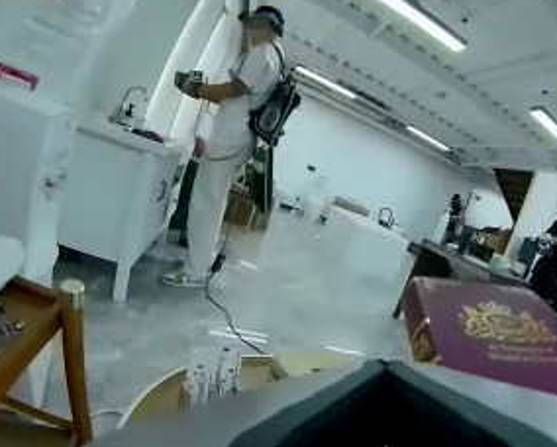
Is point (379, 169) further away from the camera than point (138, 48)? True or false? True
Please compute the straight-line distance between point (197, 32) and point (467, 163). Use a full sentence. Going straight from point (197, 32) to point (467, 163) covers 4.96 m.
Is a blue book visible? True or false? False
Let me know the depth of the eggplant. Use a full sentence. The camera can't see the eggplant from here.
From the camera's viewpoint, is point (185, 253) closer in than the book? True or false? False
